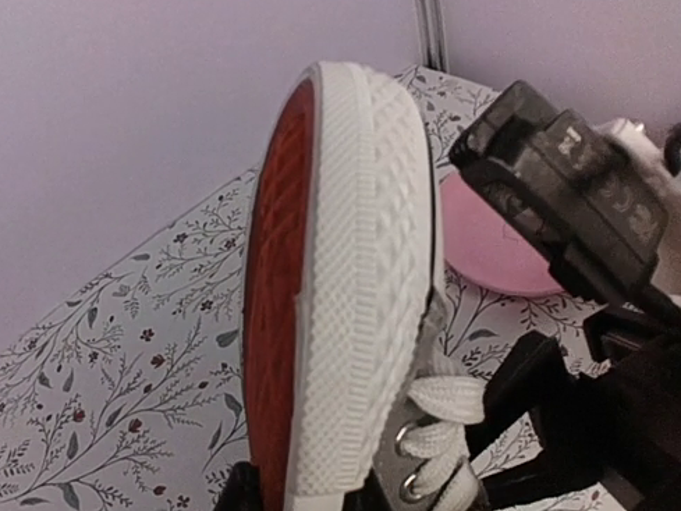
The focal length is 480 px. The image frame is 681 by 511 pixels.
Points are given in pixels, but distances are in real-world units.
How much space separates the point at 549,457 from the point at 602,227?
0.102 metres

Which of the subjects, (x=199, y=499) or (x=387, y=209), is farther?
(x=199, y=499)

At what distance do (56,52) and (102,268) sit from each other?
0.917ft

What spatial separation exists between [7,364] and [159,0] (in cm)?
47.6

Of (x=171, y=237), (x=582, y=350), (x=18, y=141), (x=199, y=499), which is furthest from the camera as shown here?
(x=171, y=237)

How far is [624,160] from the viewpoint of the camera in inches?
3.59

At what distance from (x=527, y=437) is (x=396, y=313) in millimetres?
334

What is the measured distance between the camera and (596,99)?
595mm

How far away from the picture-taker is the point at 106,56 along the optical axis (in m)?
0.440

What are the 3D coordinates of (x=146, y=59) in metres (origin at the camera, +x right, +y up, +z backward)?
(-0.217, 0.223, -0.475)

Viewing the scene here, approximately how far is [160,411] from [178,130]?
1.097 feet

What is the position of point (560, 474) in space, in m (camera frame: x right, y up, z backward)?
(0.084, -0.082, -0.153)

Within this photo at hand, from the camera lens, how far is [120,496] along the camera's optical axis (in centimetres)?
35.8

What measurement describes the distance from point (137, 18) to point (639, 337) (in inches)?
20.76

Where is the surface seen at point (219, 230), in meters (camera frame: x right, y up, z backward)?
(-0.149, 0.031, -0.572)

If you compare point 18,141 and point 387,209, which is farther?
point 18,141

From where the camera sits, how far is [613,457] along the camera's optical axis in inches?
5.52

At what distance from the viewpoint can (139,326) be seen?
49.1cm

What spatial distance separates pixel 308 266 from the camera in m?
0.069

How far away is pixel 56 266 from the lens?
0.512m

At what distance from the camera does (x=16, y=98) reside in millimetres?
392

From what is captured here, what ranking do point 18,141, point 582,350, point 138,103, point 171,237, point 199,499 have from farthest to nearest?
point 171,237, point 138,103, point 18,141, point 582,350, point 199,499

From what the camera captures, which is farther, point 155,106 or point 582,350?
point 155,106
